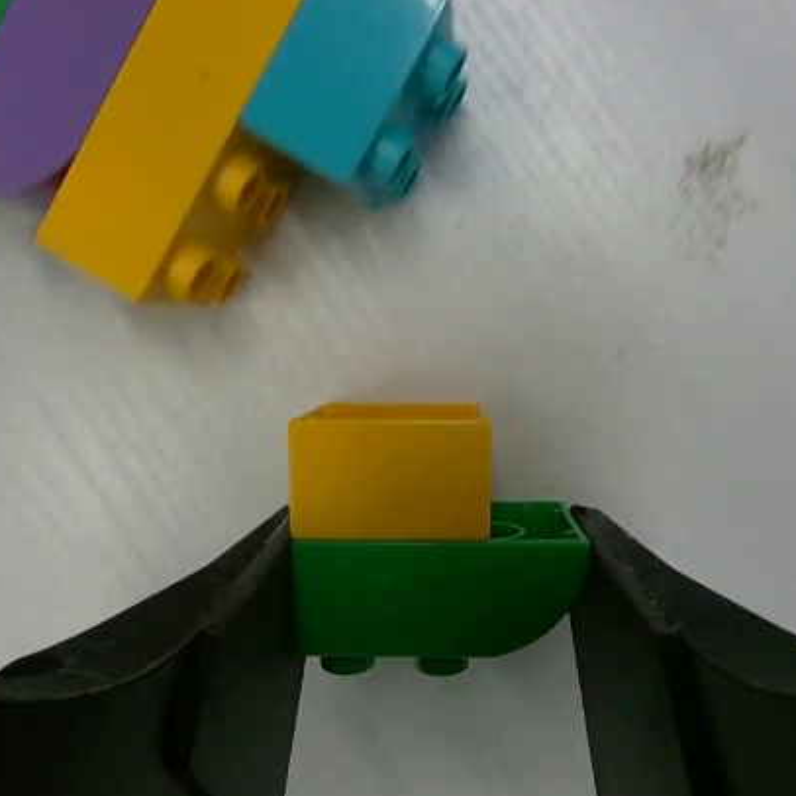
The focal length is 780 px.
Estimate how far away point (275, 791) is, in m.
0.116
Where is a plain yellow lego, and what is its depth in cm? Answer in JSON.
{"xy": [381, 471], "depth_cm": 12.2}
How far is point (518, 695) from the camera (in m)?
0.156
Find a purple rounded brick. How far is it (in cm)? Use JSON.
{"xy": [81, 4], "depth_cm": 11.4}
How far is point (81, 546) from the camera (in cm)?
15.6
